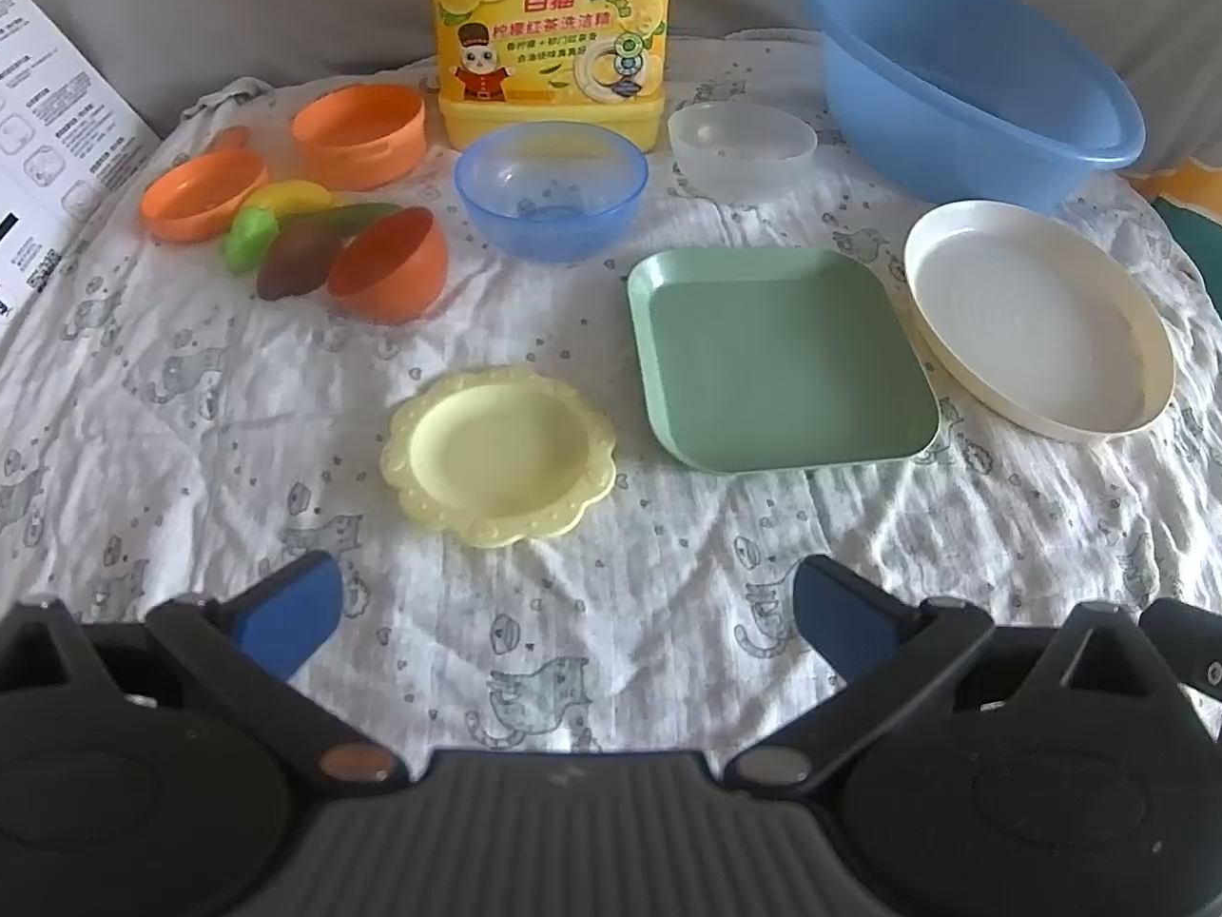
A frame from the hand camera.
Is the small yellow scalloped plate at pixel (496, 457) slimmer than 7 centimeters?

no

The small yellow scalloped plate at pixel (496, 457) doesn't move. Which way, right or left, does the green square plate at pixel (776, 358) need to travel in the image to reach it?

left

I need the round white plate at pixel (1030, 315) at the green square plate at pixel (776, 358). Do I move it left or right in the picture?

left

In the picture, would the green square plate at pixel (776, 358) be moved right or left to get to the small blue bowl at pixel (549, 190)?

left

